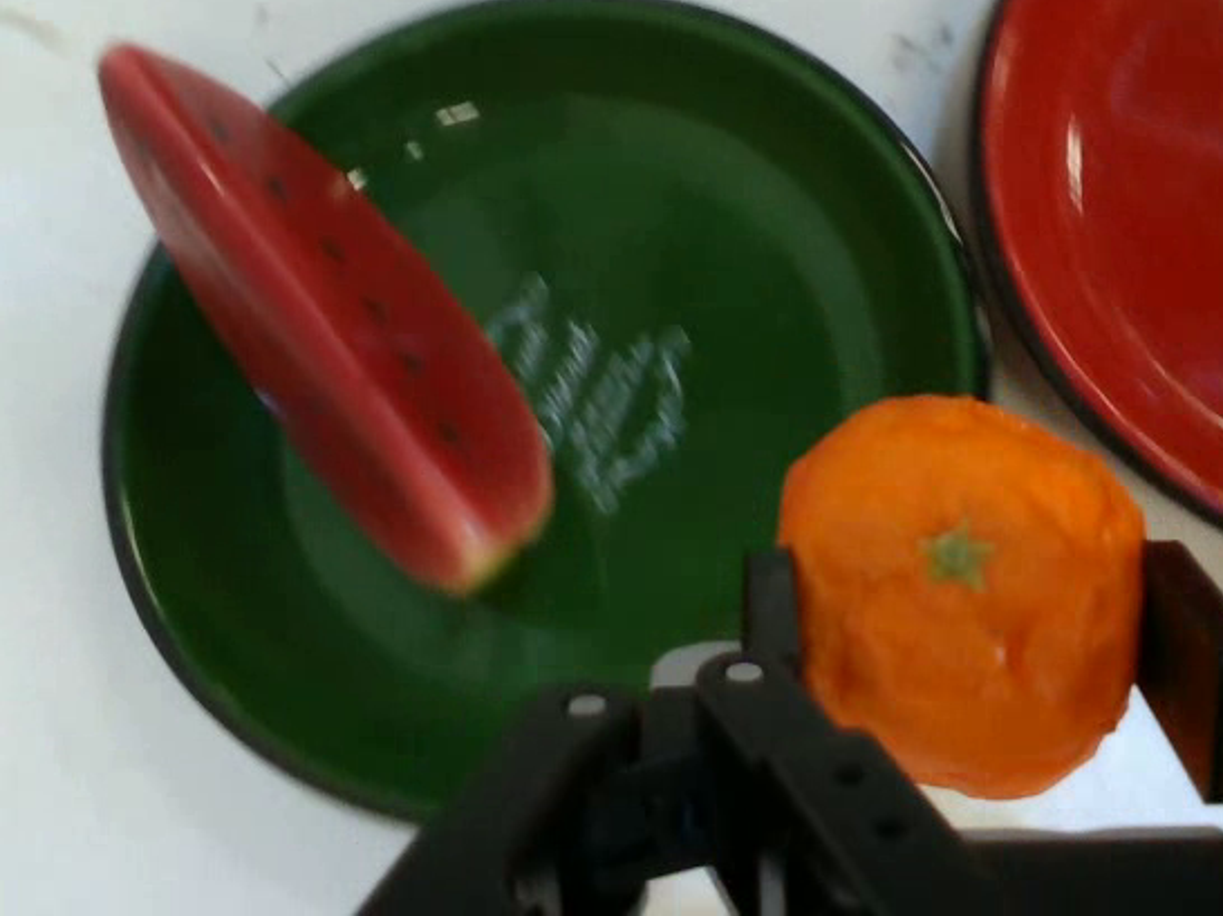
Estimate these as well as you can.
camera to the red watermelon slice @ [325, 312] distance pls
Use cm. 29.3
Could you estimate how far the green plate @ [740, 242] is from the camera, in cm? 36.7
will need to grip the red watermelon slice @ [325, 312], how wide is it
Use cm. 5.3
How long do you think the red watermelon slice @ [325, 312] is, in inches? 5.8
